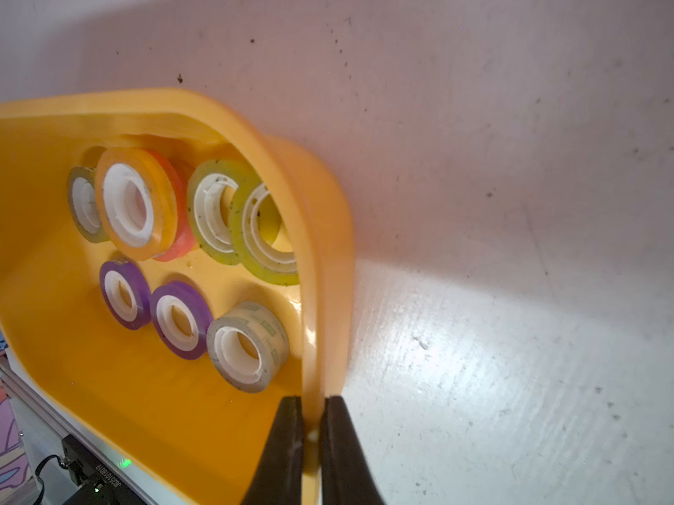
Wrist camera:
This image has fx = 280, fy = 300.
**Question:** Distance from camera: which is greater, pixel (x=499, y=177) or pixel (x=282, y=255)? Tell me briefly.
**Answer:** Pixel (x=282, y=255) is deeper.

**Question:** How far from the camera would you say pixel (x=559, y=354) is? Give it in cm. Tell me briefly.
**Answer:** The camera is 11.5 cm from pixel (x=559, y=354).

**Question:** Depth reading at pixel (x=566, y=219)? Give it in cm. Tell me briefly.
**Answer:** 10.3 cm, roughly.

**Question:** Would pixel (x=640, y=209) be more than 4 cm from the camera in this shot? (yes/no)
**Answer:** Yes

**Question:** how far away is pixel (x=6, y=439) from the camera in this shot
Give it in cm. Tell me briefly.
**Answer:** Depth: 48.1 cm.

**Question:** Determine whether pixel (x=501, y=114) is positioned at a distance of less than 7.9 cm from the camera. (yes/no)
**Answer:** No

